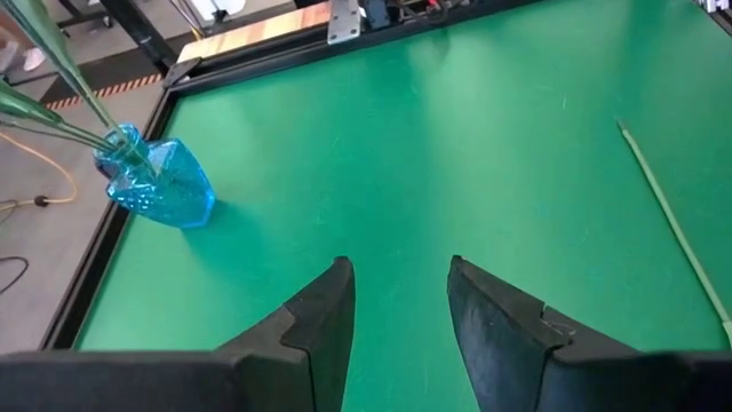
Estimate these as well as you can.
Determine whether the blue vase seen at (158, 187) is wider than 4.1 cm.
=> yes
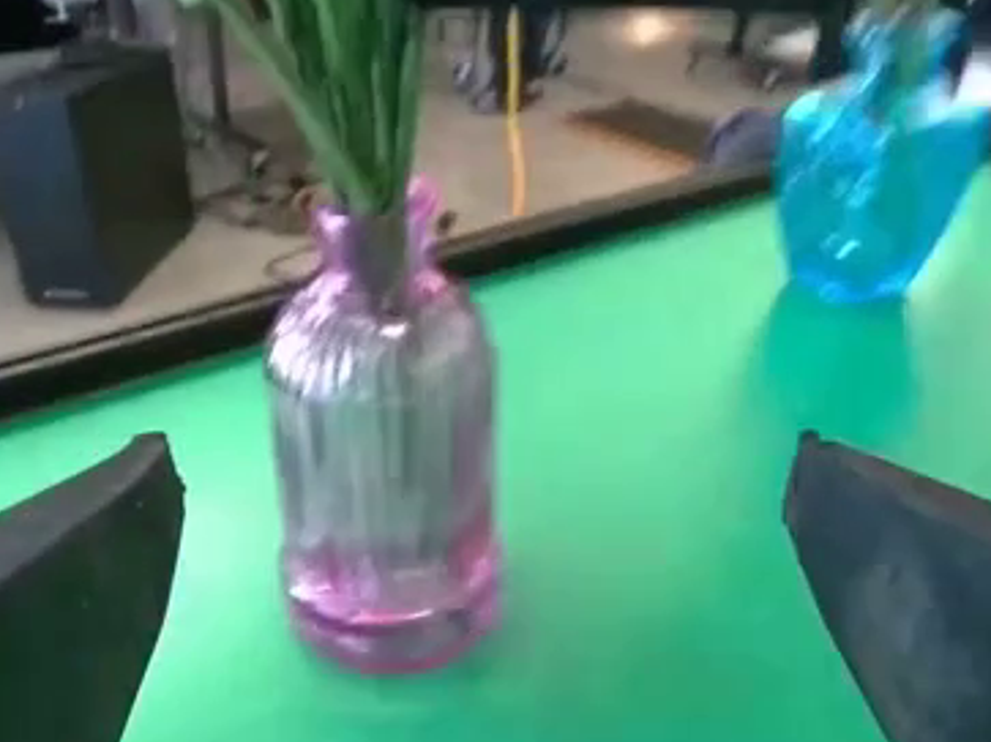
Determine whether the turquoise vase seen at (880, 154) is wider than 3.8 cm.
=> yes
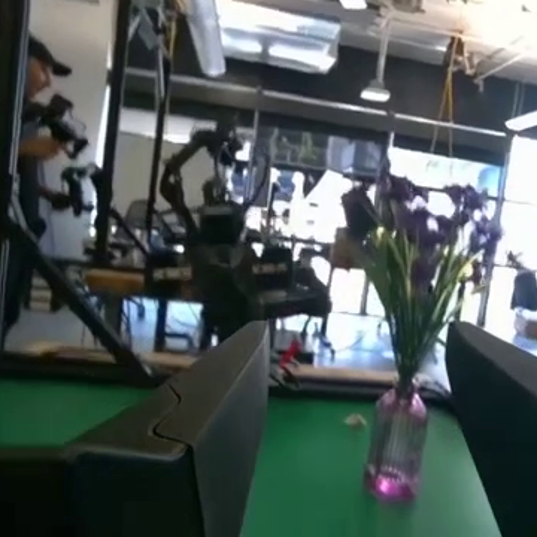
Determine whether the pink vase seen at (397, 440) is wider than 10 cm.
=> no
